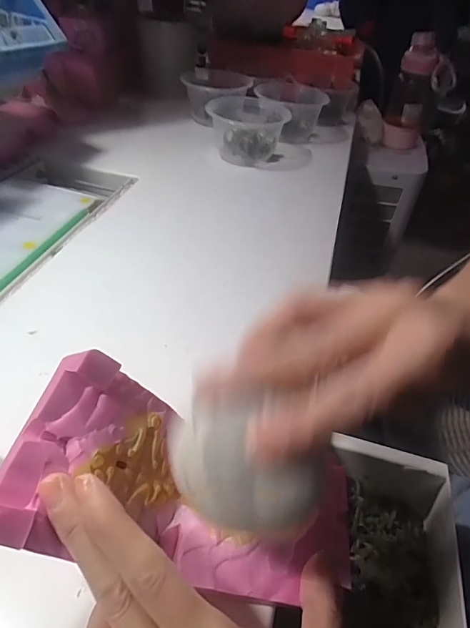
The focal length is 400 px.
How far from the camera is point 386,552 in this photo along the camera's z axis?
0.285 meters

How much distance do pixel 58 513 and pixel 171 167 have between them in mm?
500

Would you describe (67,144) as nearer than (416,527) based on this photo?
No

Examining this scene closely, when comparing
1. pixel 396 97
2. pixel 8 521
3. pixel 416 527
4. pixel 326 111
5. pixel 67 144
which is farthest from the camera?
pixel 396 97

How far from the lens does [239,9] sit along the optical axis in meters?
0.784

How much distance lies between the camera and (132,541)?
5.88 inches

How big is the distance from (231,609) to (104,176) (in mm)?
485

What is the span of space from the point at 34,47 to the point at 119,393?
0.393 meters

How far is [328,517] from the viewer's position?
0.688ft

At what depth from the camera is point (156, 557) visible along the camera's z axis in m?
0.148

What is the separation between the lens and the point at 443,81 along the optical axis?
745mm

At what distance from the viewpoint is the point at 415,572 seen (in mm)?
276

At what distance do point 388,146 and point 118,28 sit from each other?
2.074 ft

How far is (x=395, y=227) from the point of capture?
0.788 metres

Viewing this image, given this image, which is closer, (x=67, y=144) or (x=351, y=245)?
(x=67, y=144)

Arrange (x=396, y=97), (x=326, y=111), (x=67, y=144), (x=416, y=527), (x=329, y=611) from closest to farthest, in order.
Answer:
(x=329, y=611) → (x=416, y=527) → (x=67, y=144) → (x=326, y=111) → (x=396, y=97)

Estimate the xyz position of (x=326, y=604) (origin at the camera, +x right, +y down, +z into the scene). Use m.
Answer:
(0.039, 0.124, 0.173)

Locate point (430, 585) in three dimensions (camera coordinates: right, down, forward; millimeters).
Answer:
(132, 183, 272)

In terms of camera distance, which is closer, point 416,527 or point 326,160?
point 416,527

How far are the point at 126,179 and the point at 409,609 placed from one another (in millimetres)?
511

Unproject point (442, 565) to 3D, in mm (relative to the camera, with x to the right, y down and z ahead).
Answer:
(140, 170, 273)

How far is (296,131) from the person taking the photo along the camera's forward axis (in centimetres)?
65.2

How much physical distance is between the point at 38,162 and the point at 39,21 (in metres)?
0.156
